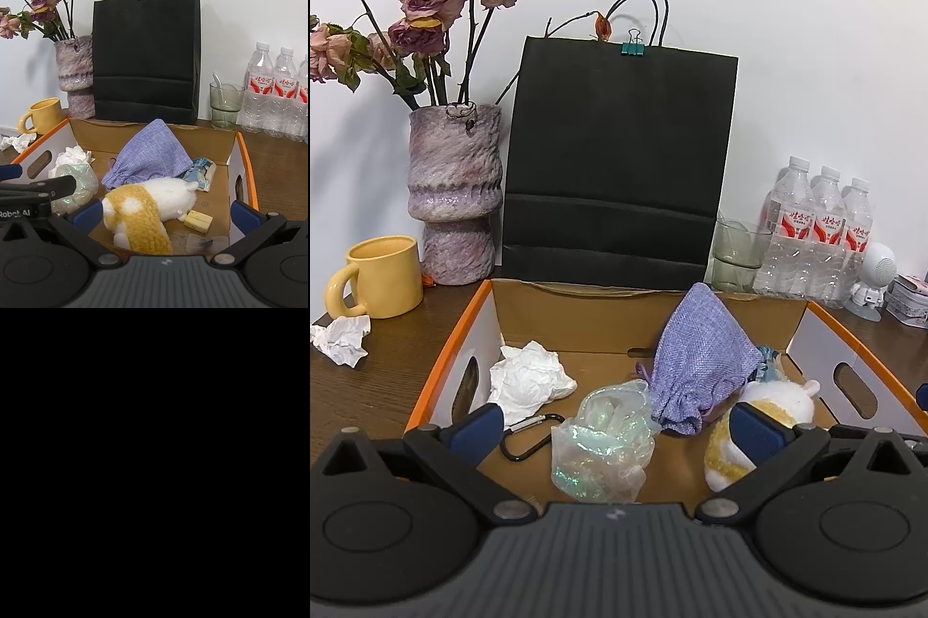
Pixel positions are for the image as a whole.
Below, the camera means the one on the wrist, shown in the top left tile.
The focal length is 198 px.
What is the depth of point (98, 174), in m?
0.328
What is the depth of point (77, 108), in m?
0.517
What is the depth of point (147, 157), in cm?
28.8
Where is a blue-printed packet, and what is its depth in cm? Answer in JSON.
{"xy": [203, 173], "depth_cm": 30.3}
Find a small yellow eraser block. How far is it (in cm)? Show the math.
Position in the image: (198, 221)
Edges: (185, 217), (210, 226)
Size in pixels = sqrt((210 - 185)^2 + (226 - 217)^2) = 27 px
True size: about 3.3 cm
Distance = focal length * true size / size in pixels = 198 * 3.3 / 27 = 24.2 cm
